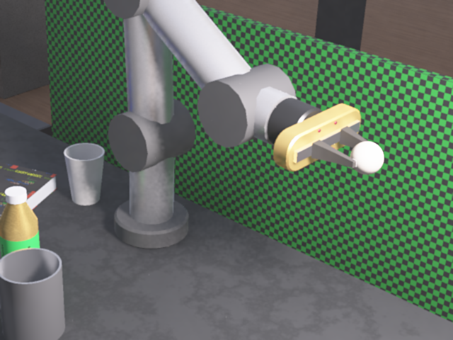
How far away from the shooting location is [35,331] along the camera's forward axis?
116.1cm

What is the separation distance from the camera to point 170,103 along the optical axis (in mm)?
1337

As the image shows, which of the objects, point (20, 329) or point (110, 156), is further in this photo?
point (110, 156)

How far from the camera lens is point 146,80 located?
130.0 cm

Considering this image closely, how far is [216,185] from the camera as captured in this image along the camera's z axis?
1.759 m

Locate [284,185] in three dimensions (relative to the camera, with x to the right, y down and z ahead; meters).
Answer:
(0.113, 0.030, 1.636)

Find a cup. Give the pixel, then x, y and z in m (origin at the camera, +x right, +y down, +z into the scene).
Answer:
[85,172], at (-0.252, 0.004, 1.490)

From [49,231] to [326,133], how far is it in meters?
0.572

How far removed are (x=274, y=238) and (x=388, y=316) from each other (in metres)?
0.459

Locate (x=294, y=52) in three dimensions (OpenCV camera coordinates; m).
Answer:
(0.124, -0.212, 1.512)

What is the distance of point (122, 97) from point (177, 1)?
0.666 m

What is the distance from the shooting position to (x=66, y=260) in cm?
137.0

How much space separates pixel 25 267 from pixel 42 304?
0.085 meters

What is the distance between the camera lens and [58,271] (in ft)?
3.776

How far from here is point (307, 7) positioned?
492.0 cm

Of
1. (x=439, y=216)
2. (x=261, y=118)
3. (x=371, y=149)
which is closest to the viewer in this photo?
(x=371, y=149)

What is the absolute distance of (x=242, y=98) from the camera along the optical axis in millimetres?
1144

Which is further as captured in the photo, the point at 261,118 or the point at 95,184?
the point at 95,184
